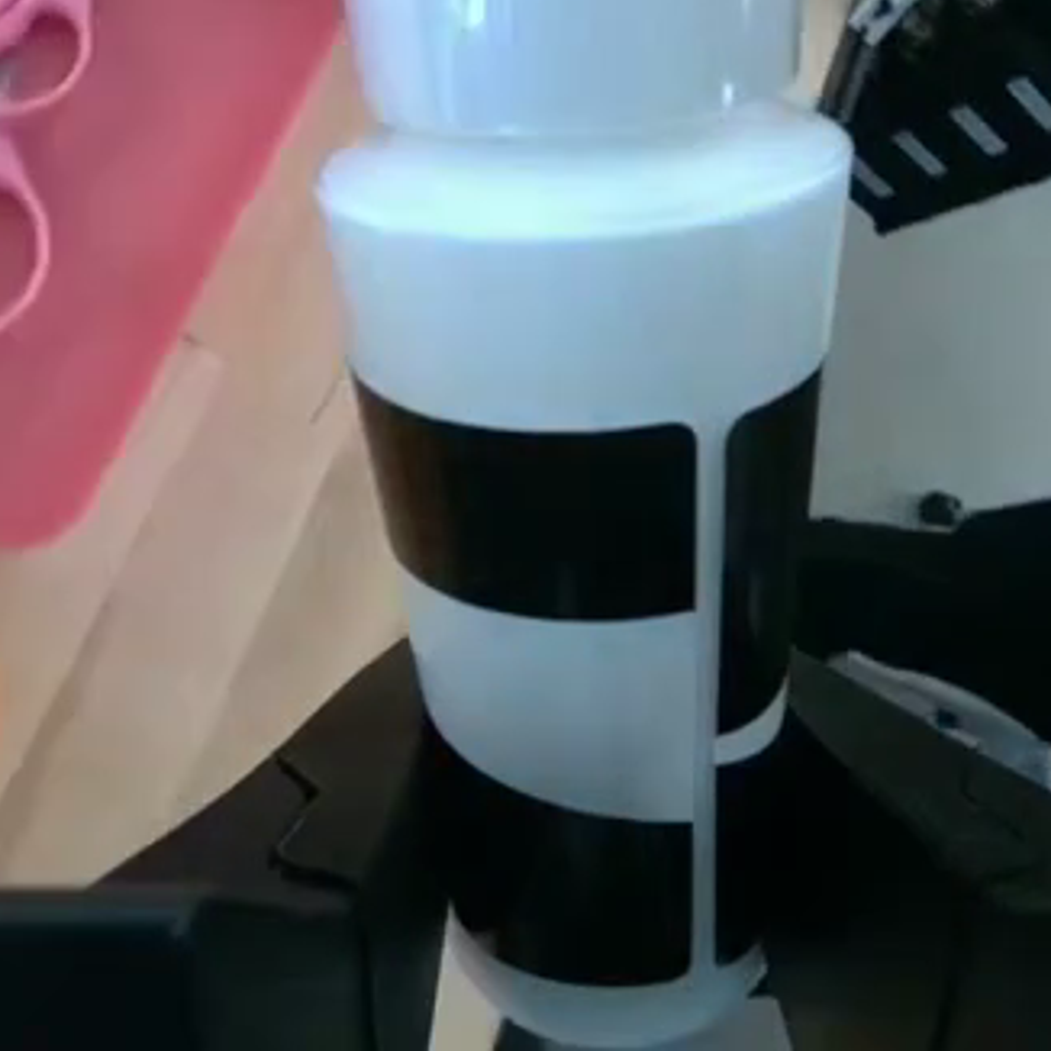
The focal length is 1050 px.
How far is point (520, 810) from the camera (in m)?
0.077
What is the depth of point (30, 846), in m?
0.295
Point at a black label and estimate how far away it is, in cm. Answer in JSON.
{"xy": [552, 517], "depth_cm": 6.4}
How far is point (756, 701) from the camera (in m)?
0.075
